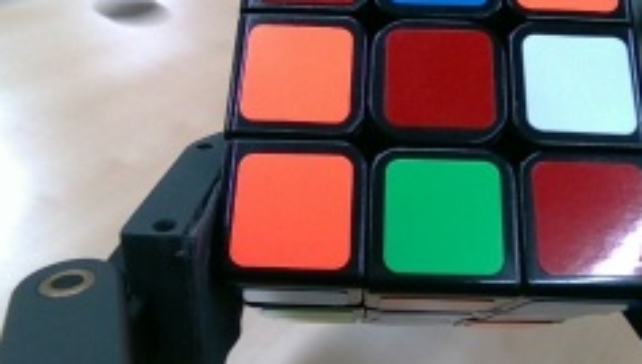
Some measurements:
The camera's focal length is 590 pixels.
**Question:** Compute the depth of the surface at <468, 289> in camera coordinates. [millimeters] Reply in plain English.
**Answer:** The distance between the lens and the surface at <468, 289> is 81 mm.

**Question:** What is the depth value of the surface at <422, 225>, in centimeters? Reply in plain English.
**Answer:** The z-distance from the camera to the surface at <422, 225> is 8.4 cm.

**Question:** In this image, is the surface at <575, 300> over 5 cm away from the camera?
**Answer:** yep

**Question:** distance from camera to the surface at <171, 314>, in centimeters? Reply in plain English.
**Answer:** In camera coordinates, the surface at <171, 314> has a depth of 7.9 cm.

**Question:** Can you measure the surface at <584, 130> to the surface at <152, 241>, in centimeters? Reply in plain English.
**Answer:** The real-world distance between the surface at <584, 130> and the surface at <152, 241> is approximately 6.4 cm.

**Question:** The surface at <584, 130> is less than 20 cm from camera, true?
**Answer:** yep

